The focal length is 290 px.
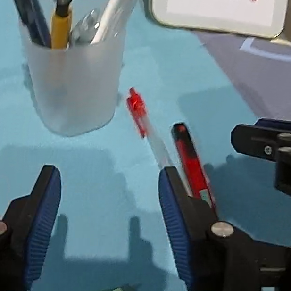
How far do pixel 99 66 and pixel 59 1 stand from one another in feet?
0.21

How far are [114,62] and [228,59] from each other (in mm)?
179

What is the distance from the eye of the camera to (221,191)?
23.0cm

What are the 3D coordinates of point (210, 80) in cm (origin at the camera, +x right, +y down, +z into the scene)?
(6.9, -6.7, 29.6)

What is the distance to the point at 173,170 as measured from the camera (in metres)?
0.12

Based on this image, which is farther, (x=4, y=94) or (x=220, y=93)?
(x=220, y=93)

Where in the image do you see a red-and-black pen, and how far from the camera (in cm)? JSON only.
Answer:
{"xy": [191, 159], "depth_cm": 23.4}

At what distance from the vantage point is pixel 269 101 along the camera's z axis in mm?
294

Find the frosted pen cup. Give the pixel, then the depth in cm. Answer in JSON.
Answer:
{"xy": [76, 81], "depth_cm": 18.3}

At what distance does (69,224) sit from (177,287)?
8.8 cm

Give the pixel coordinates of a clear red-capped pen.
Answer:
(149, 126)

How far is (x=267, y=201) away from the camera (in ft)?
0.76

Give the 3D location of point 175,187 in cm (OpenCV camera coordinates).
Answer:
(1.1, 1.6, 10.8)

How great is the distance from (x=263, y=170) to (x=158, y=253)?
0.12 metres

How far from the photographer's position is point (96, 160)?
9.01 inches

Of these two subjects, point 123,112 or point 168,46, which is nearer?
point 123,112

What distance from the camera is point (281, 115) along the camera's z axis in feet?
0.94

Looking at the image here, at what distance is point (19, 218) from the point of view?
0.09 m

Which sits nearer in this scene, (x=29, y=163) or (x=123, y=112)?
(x=29, y=163)

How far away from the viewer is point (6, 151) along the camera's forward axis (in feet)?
0.71
